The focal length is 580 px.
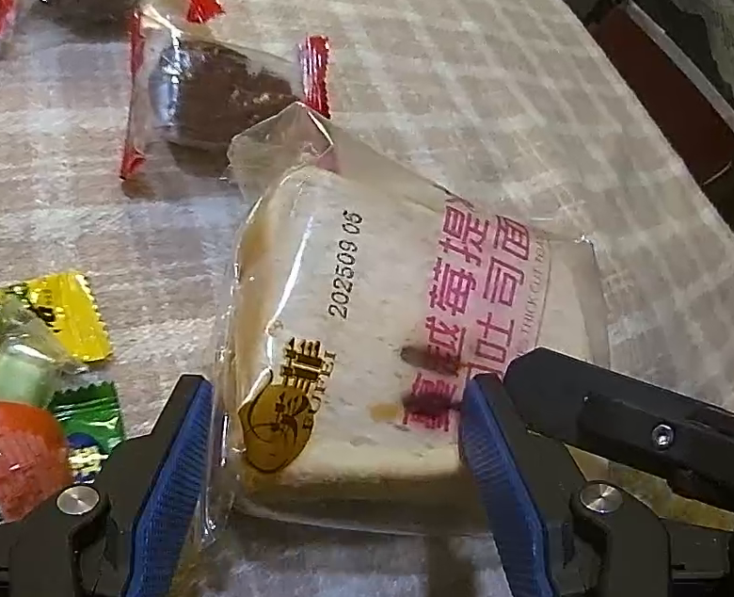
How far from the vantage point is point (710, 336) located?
0.281m

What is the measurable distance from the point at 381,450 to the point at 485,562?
7.5 centimetres

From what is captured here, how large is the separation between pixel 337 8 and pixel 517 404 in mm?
220

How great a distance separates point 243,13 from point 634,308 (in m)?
0.222

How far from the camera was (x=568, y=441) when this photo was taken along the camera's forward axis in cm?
12.0

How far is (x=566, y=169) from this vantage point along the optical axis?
0.919 feet

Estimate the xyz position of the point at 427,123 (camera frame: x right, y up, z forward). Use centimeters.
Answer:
(2.7, 7.7, 24.7)

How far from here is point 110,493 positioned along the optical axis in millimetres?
79

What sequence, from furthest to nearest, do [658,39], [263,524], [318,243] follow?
[658,39]
[263,524]
[318,243]

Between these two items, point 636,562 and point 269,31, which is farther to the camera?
point 269,31

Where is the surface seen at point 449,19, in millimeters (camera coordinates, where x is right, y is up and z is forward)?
(50, 162, 309)

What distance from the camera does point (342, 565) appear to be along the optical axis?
0.139m

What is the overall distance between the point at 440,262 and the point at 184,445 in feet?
0.229

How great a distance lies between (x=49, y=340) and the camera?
0.393 feet

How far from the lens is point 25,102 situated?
0.155m

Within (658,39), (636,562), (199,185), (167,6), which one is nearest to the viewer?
(636,562)

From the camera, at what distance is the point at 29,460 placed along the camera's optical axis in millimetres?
98

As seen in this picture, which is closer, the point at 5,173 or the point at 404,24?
the point at 5,173

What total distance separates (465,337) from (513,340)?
1.5cm

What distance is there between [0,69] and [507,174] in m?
0.215

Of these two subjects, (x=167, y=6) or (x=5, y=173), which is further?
(x=167, y=6)

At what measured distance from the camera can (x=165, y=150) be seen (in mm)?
174

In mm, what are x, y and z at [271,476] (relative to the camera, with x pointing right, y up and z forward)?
(-17, -33, 103)
